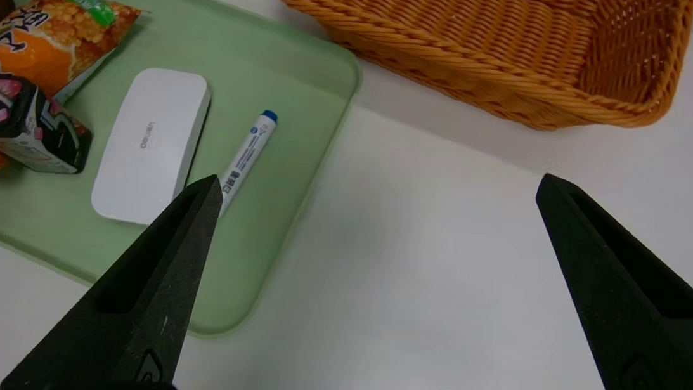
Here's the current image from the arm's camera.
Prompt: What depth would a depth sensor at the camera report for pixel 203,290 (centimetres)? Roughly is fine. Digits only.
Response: 31

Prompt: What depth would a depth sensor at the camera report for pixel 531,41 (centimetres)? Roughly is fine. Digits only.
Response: 38

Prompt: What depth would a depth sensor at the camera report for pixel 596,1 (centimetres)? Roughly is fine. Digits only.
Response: 38

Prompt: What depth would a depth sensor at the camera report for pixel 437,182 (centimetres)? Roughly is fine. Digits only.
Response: 34

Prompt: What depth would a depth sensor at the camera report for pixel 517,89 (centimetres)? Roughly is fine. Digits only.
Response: 28

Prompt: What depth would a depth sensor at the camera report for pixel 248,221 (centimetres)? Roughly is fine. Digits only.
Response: 33

